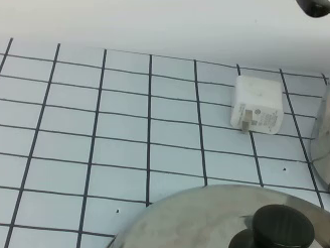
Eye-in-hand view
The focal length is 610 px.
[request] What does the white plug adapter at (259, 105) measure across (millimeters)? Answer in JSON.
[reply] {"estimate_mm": 49}
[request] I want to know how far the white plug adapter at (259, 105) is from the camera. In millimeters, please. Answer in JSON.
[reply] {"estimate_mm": 581}
